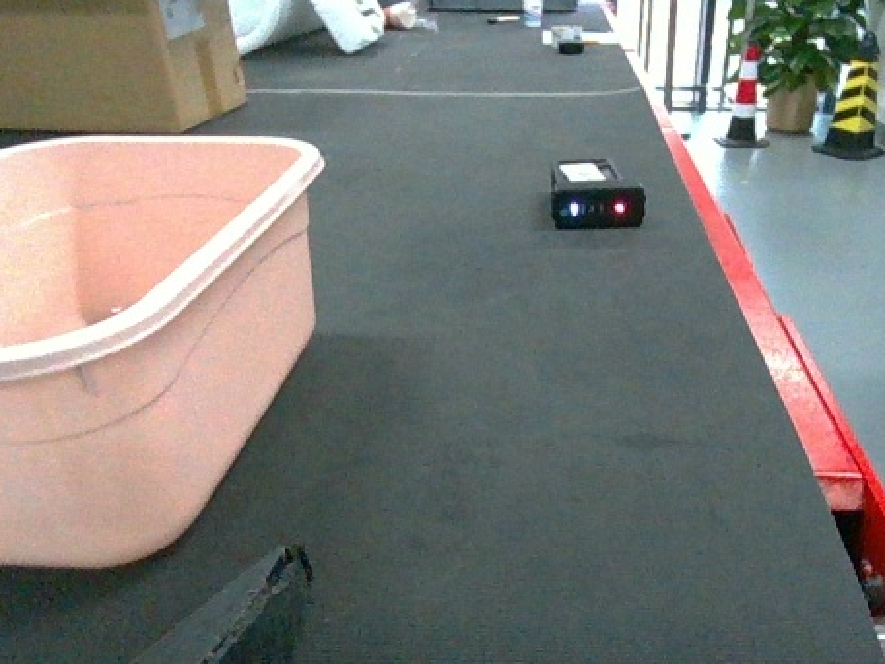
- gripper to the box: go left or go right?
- Left
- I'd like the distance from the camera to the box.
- About 12.8 in
